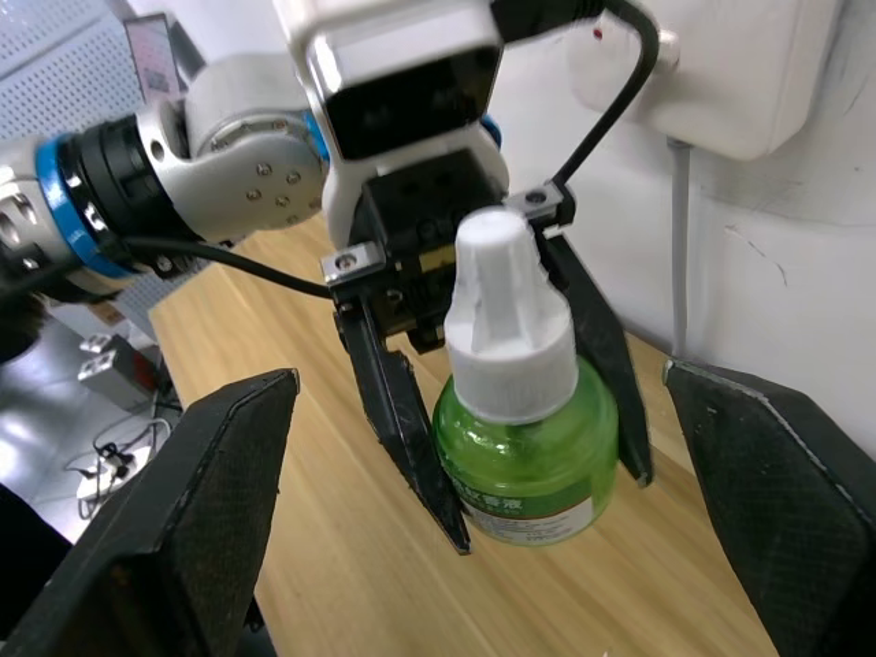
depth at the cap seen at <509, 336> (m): 0.096
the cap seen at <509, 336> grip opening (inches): 0.9
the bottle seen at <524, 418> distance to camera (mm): 106
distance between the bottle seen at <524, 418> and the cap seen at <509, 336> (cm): 1.9
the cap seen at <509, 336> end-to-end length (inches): 1.7
